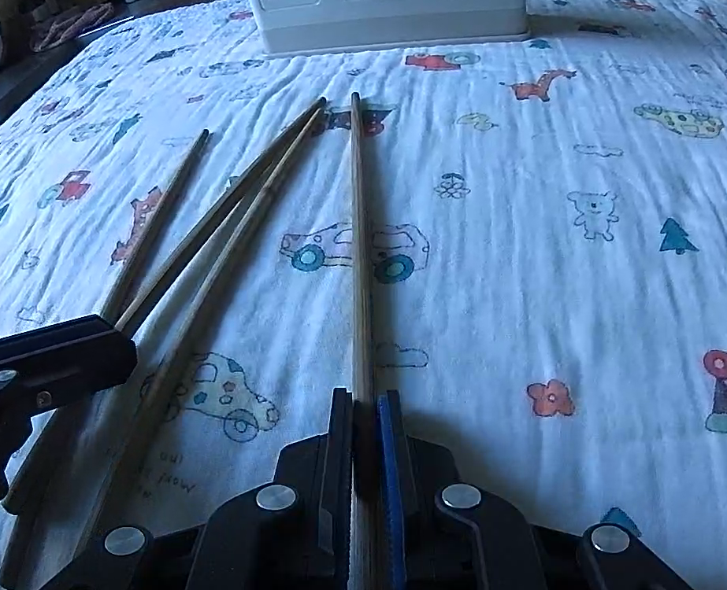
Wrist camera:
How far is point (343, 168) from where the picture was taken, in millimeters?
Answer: 204
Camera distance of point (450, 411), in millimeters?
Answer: 127
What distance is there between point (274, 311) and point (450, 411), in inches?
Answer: 2.7
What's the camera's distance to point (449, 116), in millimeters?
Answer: 218
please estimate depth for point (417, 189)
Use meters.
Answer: 0.187
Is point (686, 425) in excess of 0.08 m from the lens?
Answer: Yes
